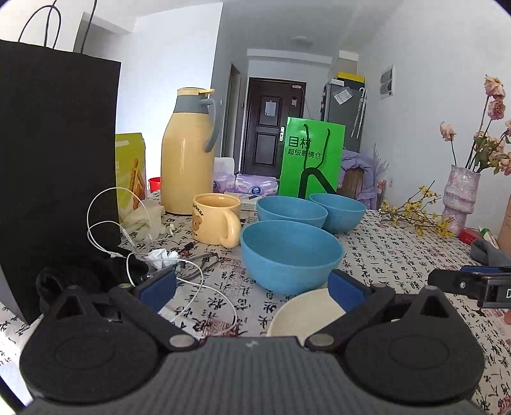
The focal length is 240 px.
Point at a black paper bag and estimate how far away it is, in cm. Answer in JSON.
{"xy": [57, 179], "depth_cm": 21.8}
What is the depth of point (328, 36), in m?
2.727
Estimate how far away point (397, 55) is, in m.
1.615
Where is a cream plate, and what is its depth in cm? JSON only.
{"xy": [305, 314], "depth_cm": 24.9}
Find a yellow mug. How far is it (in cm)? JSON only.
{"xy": [217, 219], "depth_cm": 41.2}
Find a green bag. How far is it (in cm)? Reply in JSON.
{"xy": [311, 158], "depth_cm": 64.4}
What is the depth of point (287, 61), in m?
4.081
